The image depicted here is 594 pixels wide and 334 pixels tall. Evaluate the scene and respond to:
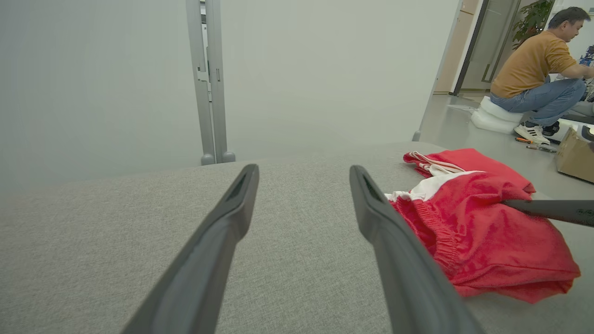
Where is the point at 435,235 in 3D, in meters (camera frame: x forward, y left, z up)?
(0.238, -0.146, -0.082)

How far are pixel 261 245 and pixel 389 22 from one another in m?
0.90

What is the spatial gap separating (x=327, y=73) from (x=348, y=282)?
28.15 inches

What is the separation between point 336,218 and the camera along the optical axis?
30.6cm

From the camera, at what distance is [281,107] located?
0.78m

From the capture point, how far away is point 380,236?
0.242ft

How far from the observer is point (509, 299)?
0.751 ft

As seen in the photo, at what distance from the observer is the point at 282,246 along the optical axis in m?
0.26

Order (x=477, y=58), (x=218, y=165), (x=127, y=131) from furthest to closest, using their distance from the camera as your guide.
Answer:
(x=477, y=58) > (x=127, y=131) > (x=218, y=165)

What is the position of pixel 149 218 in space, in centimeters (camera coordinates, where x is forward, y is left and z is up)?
(27.9, 18.7, -7.6)

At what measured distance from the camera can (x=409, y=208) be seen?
0.28 meters

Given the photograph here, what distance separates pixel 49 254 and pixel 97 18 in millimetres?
539

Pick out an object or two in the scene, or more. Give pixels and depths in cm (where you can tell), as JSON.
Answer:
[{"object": "cardboard box", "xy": [575, 160]}, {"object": "person", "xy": [538, 79]}, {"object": "garment", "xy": [482, 232], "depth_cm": 22.7}]

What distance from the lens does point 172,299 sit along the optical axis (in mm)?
53

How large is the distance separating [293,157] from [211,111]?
354 mm

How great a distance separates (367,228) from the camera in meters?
0.08

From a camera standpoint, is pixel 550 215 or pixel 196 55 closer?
pixel 550 215

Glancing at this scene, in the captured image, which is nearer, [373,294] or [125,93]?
[373,294]
